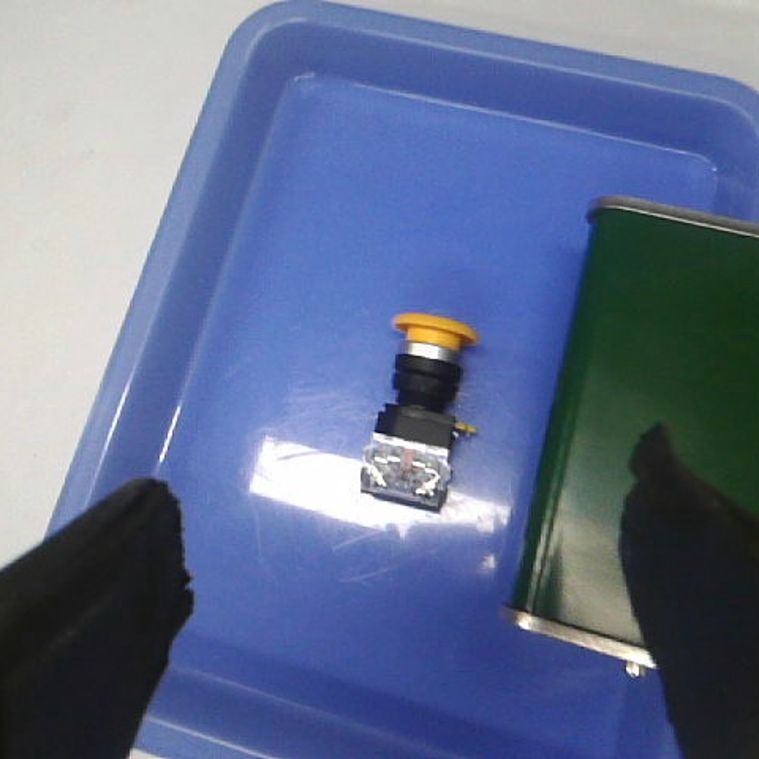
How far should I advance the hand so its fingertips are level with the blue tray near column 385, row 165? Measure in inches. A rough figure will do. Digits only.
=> 11
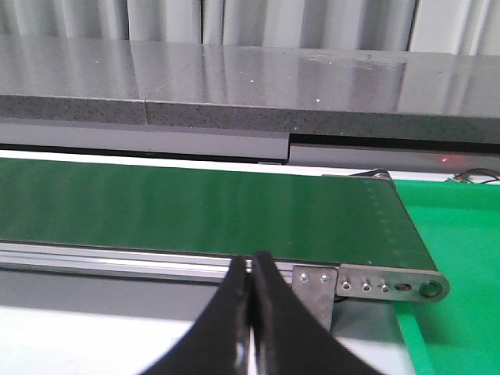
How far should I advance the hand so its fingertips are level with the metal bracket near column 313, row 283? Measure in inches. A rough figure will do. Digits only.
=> 6
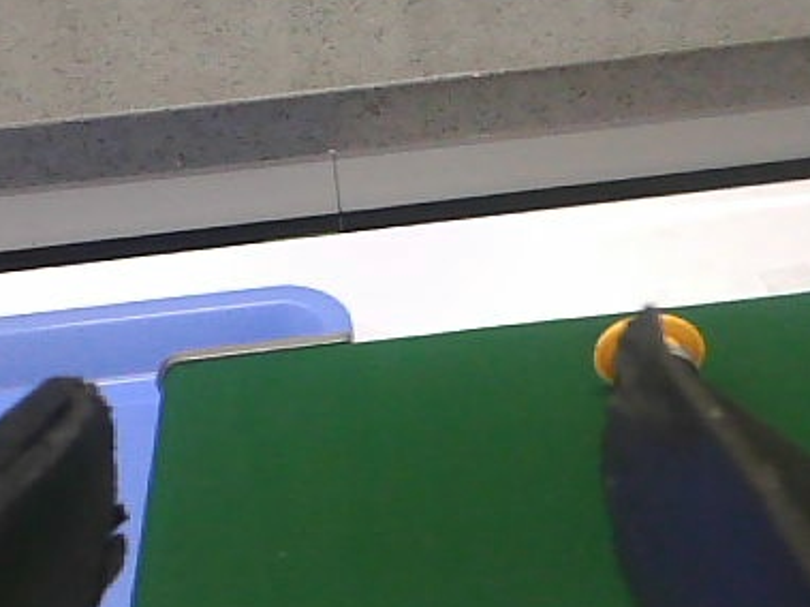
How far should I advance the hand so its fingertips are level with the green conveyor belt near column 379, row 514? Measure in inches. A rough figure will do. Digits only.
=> 8
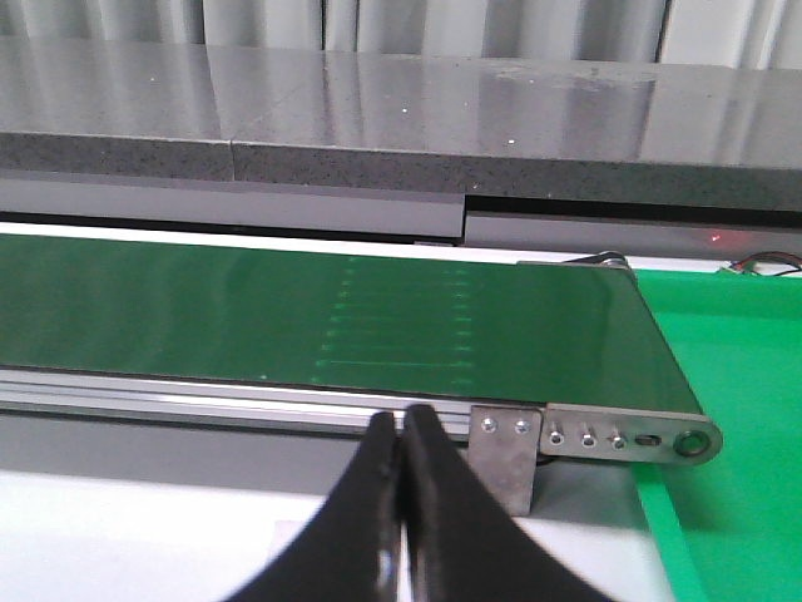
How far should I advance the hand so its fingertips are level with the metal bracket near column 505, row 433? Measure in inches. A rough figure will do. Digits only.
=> 6
